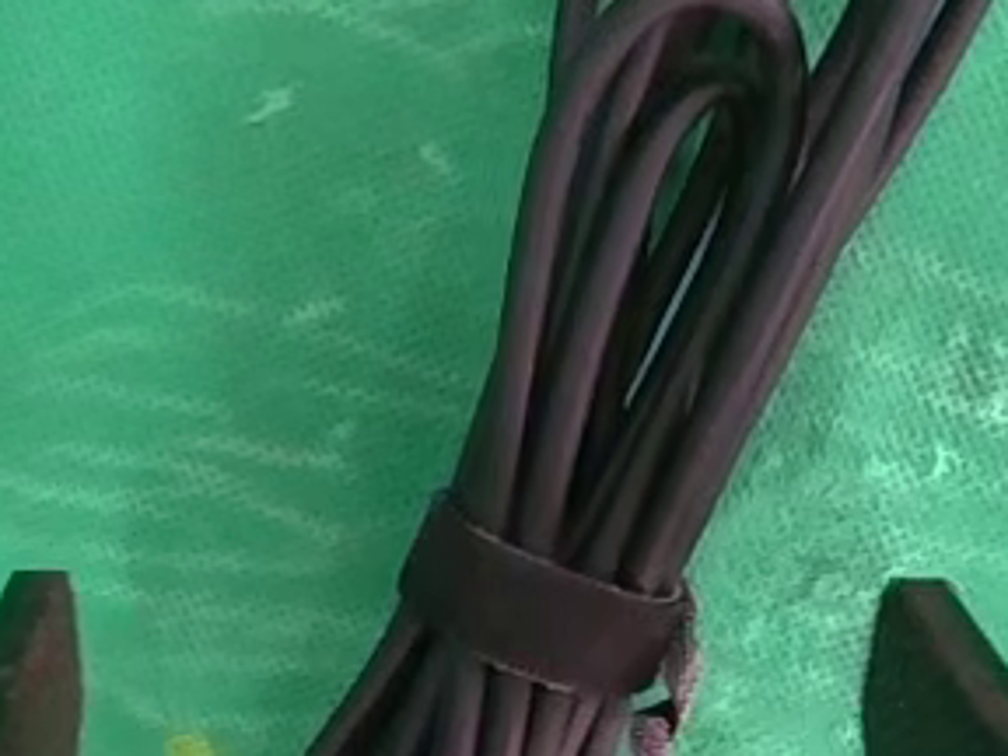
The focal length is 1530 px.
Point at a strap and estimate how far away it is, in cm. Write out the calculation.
Pixel: (544, 610)
Endpoints: (410, 551), (676, 668)
Apparent size = sqrt((676 - 410)^2 + (668 - 551)^2) = 291 px
Physical size: about 2.9 cm
Distance from the camera = focal length * physical size / apparent size = 1530 * 2.9 / 291 = 15.2 cm
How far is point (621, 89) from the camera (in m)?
0.14
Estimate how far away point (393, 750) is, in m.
0.16
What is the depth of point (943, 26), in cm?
14.5
